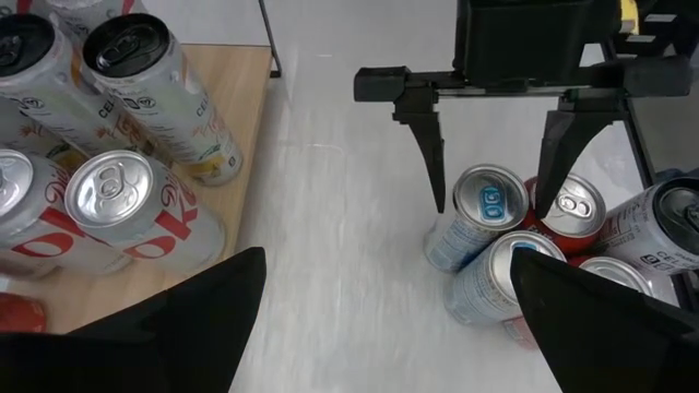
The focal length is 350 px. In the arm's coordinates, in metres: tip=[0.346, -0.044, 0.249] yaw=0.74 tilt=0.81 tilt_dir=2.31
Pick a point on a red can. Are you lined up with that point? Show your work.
Red can: at (571, 224)
Where the gripper would land, going straight down: (365, 337)
Error right in the picture: about 0.144 m
Error up in the picture: about 0.063 m
Picture right, in the arm's axes = (cos(yaw), sin(yaw)) = (cos(0.74), sin(0.74)) = (0.738, 0.674)
Picture up, in the arm's axes = (-sin(yaw), cos(yaw)) = (-0.674, 0.738)
Move = error right * picture right + error up * picture up = 0.144 * (0.738, 0.674) + 0.063 * (-0.674, 0.738) = (0.064, 0.144) m
Target = tip + move = (0.346, -0.044) + (0.064, 0.144) = (0.410, 0.100) m
Distance to move = sqrt(0.064^2 + 0.144^2) = 0.158 m
Lined up (within 0.02 m)? 0.158 >= 0.02, so no
